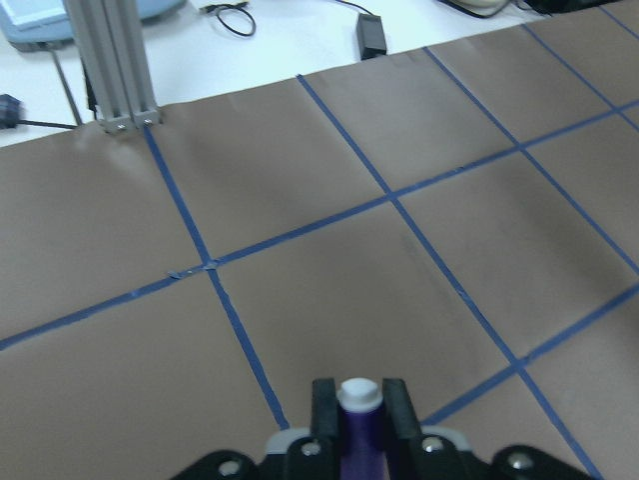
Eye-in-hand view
- State how much farther from the camera the spot at pixel (x=277, y=183) is than the spot at pixel (x=162, y=362).
- About 13.5 centimeters.
- State how much farther from the camera the spot at pixel (x=610, y=156) is than the spot at pixel (x=95, y=59).
- About 21.5 centimeters.
- the depth at the spot at pixel (x=202, y=198)?
- About 53.4 centimeters.
- Let me check the distance from the spot at pixel (x=381, y=195) to the spot at pixel (x=610, y=156).
- About 38.3 centimeters.
